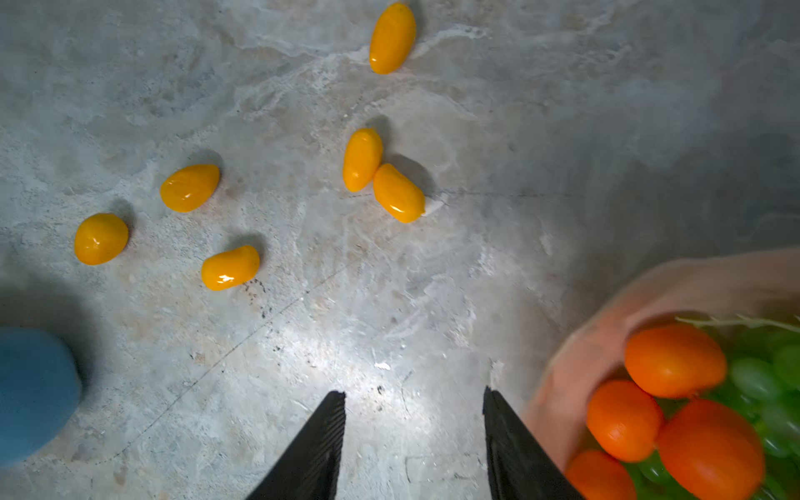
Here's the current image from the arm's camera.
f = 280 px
Q1. How far must the arm move sideways so the gripper is aligned with the tangerine at pixel [676, 363]? Use cm.
A1. Right 13.9 centimeters.

Q2. how far forward must the claw go to be level with the tangerine at pixel [676, 363]
Use cm.
A2. 4.3 centimeters.

